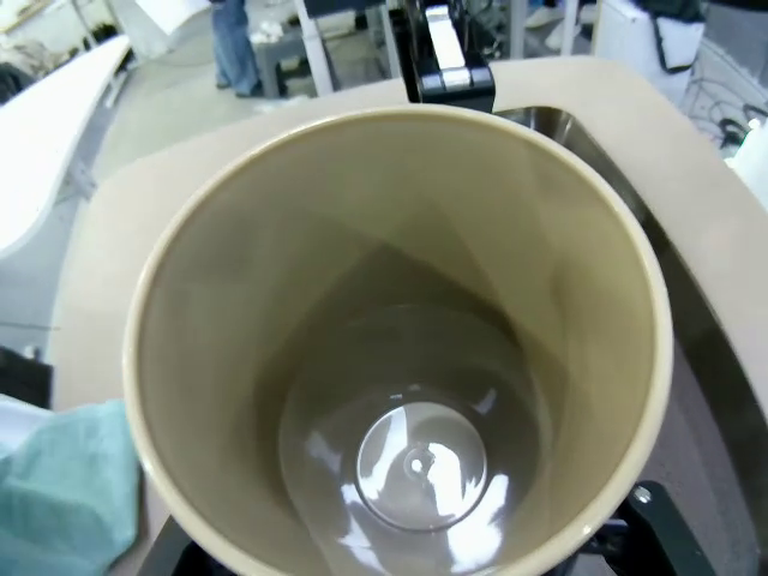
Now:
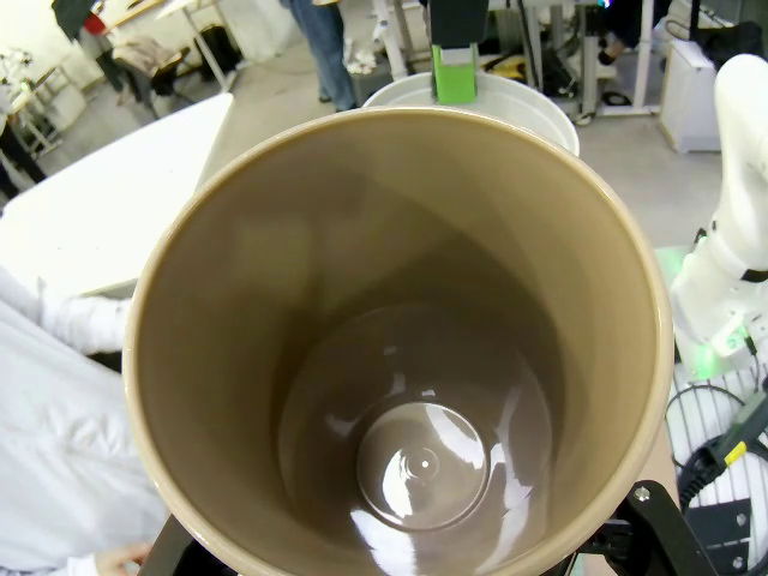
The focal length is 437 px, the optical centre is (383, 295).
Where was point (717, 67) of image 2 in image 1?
[652, 17]
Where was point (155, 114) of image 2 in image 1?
hidden
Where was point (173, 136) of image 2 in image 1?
[53, 89]
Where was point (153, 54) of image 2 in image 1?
[39, 57]
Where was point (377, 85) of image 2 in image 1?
[286, 54]
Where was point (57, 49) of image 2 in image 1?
out of view
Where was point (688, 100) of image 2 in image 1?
[622, 52]
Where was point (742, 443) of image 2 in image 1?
out of view
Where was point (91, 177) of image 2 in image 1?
out of view
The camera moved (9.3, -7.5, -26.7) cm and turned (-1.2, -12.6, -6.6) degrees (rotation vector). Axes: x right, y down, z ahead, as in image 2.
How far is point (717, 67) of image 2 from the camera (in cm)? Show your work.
In image 1: (652, 17)
Lens distortion: too large to triangulate
Depth by eye ≈ 125.9 cm
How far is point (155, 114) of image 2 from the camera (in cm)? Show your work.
In image 1: hidden, so can't triangulate
Depth by eye ≈ 294.8 cm
